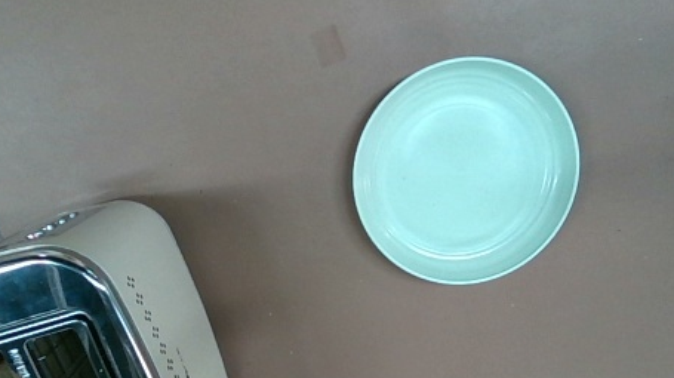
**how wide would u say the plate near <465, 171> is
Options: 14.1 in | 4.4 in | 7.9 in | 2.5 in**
7.9 in

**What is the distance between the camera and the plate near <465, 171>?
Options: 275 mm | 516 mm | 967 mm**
516 mm

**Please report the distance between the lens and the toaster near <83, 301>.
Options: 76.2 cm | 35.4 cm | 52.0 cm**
35.4 cm

